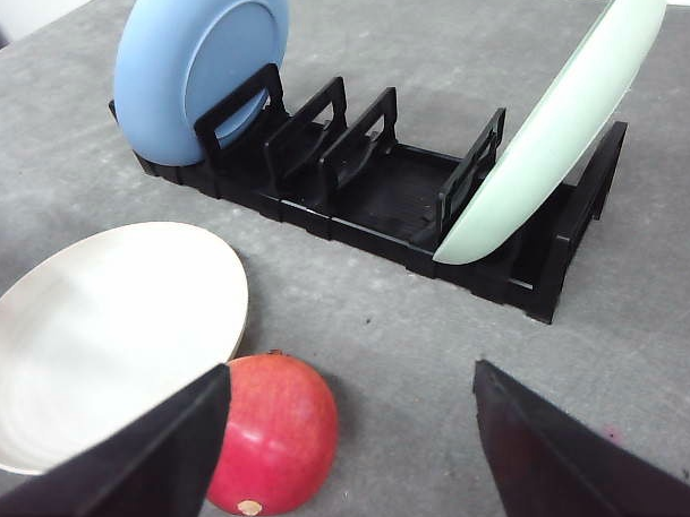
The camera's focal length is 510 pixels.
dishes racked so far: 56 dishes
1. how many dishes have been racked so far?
56 dishes
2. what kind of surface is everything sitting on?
it's all sitting on a flat grey surface with a slightly worn look.
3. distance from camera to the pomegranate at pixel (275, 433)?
24 cm
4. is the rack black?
yes, it's black
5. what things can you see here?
a black rack, blue, pale green and white dishes, a red fruit, and gripper fingers
